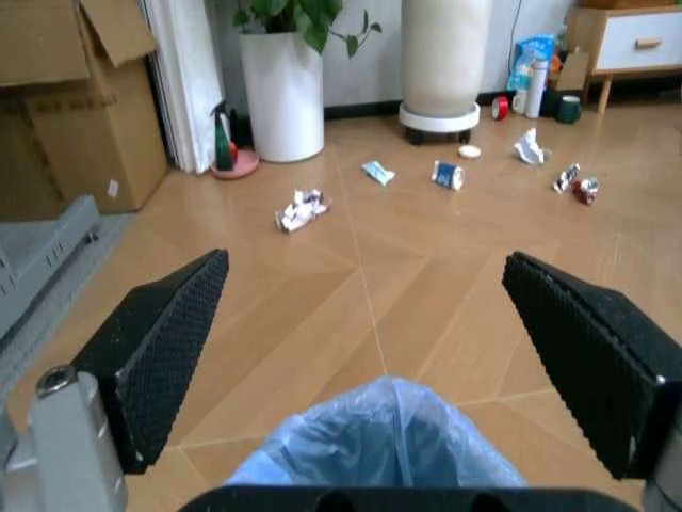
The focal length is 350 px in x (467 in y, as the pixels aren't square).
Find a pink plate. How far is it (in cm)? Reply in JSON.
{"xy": [247, 162], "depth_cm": 160.8}
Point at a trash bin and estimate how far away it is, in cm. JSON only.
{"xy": [389, 432], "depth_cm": 36.1}
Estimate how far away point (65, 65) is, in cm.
109.7
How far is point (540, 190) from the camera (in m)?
1.29
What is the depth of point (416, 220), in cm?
118.0
